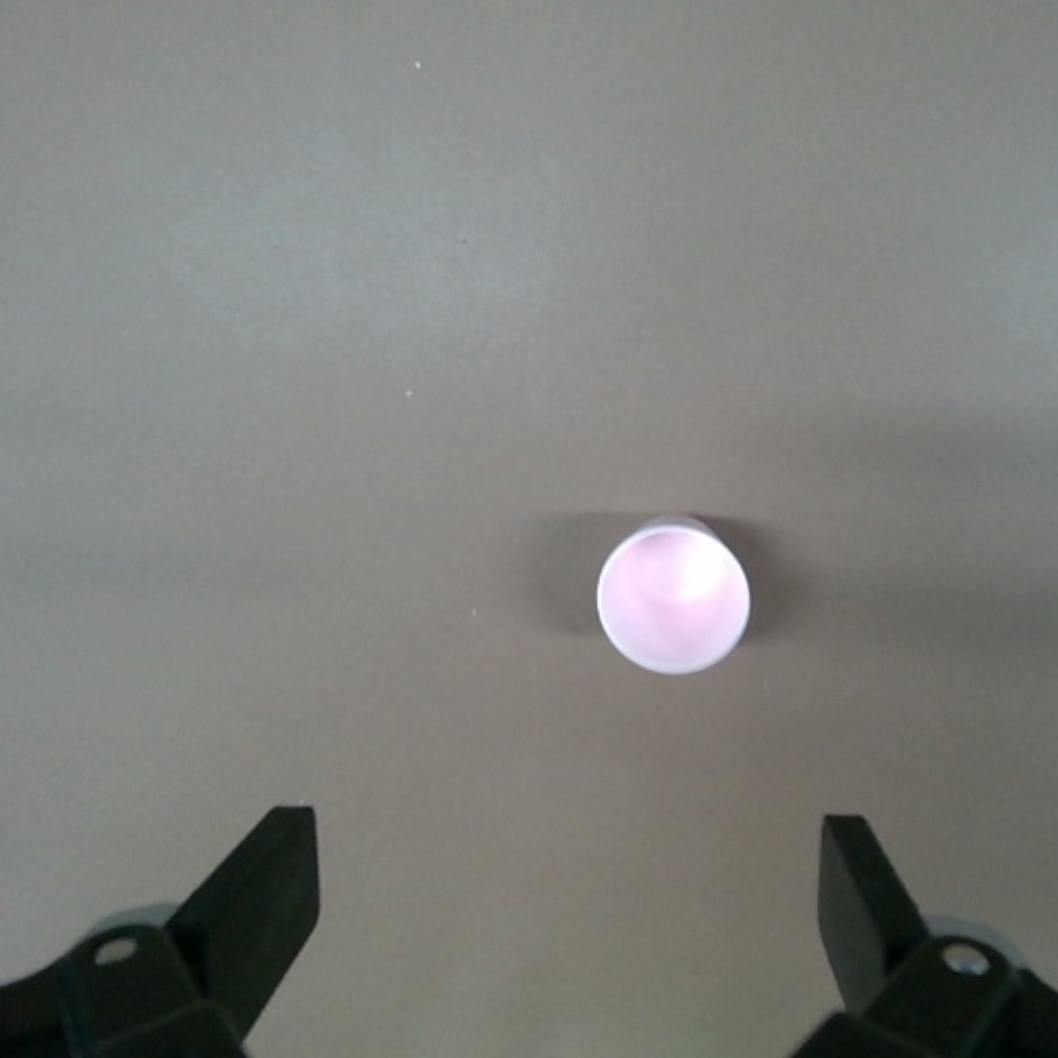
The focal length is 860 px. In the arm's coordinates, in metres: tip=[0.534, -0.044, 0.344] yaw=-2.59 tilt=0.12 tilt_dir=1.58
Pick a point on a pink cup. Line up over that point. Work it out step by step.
Pink cup: at (673, 589)
Where the gripper would land: (642, 536)
Offset right in the image ≈ 0.017 m
Offset up in the image ≈ -0.030 m
Image right, in the arm's axes = (cos(yaw), sin(yaw)) = (cos(-2.59), sin(-2.59)) = (-0.852, -0.524)
Image up, in the arm's axes = (-sin(yaw), cos(yaw)) = (0.524, -0.852)
Move = offset right · image right + offset up · image up = 0.017 · (-0.852, -0.524) + (-0.030) · (0.524, -0.852) = (-0.030, 0.017) m
Target = tip + move = (0.534, -0.044) + (-0.030, 0.017) = (0.504, -0.027) m
Length of the move = √((-0.030)² + 0.017²) = 0.034 m
Lined up before moving (within 0.02 m)? 0.034 ≥ 0.02, so no
